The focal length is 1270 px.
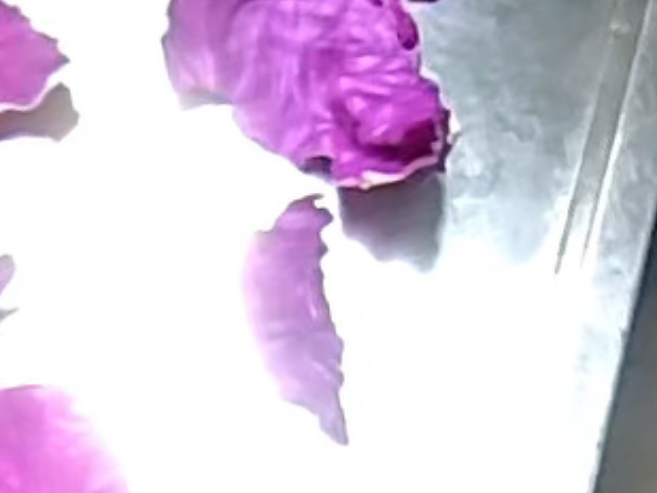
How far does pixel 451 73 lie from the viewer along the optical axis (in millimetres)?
537

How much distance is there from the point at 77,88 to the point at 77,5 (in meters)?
0.038

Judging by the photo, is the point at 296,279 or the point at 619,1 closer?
the point at 296,279

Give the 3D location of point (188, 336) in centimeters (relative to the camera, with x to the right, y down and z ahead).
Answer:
(-5.6, 3.6, 50.3)

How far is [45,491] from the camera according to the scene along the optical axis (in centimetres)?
44.2

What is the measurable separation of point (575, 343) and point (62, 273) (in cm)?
20.2

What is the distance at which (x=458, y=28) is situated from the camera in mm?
543

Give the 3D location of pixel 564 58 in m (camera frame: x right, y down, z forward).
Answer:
(0.099, -0.079, 0.541)

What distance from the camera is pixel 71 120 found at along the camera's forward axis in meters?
0.515

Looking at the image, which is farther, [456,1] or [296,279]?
[456,1]

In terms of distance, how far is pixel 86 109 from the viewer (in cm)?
51.8

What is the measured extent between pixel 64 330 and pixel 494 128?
0.192 metres

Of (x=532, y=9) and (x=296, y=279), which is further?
(x=532, y=9)

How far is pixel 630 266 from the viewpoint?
0.473m

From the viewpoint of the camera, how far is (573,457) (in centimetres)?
45.1

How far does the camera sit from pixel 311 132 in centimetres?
51.7

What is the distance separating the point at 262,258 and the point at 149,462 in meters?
0.093

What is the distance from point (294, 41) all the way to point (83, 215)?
0.365ft

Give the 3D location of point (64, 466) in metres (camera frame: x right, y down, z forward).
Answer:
(-0.092, 0.076, 0.437)

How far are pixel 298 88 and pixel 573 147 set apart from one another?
0.115 metres

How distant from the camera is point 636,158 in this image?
1.595ft
